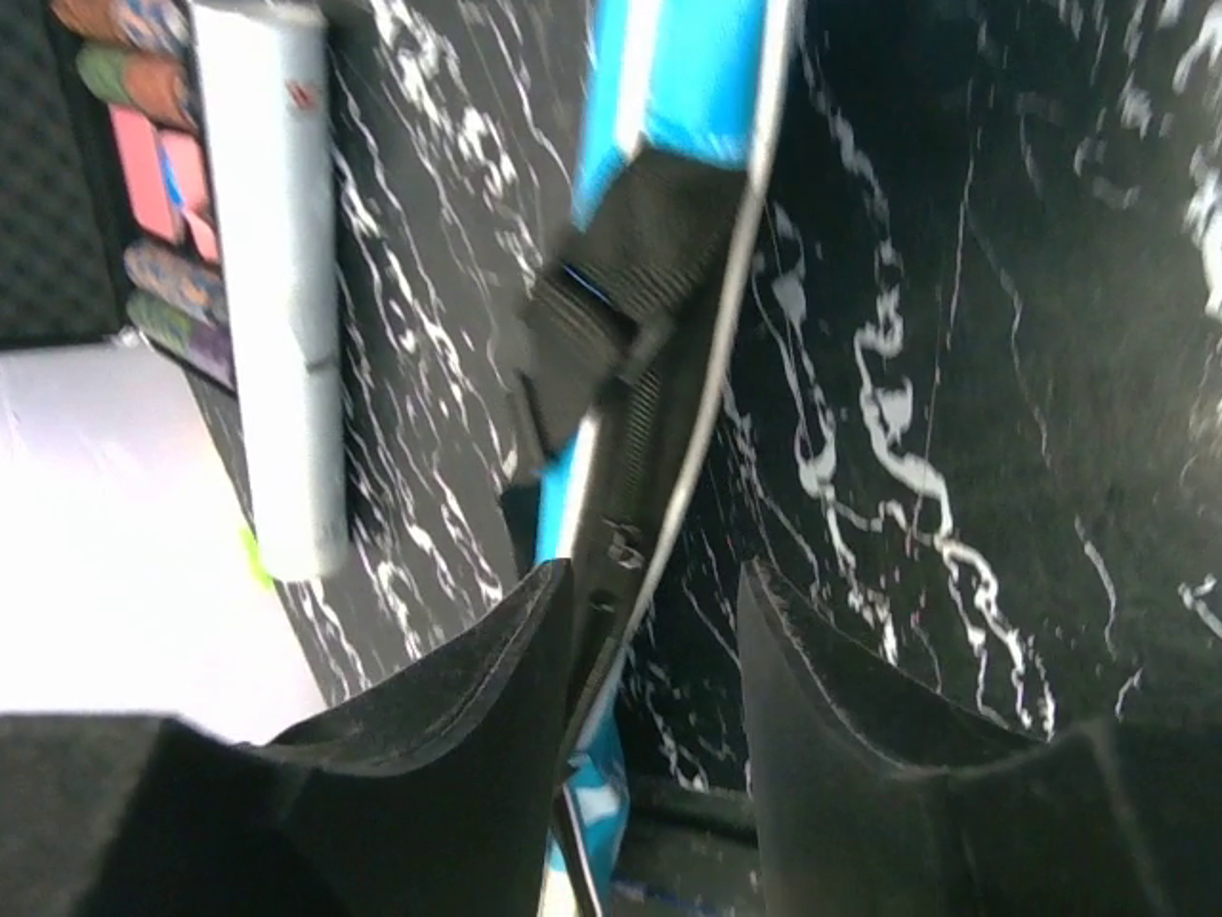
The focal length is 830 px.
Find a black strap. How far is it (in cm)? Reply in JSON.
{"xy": [625, 272], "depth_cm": 12.8}
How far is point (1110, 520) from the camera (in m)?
0.28
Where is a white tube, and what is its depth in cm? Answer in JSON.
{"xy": [260, 39], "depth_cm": 43.4}
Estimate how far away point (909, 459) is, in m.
0.32
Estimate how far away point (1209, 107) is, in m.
0.23
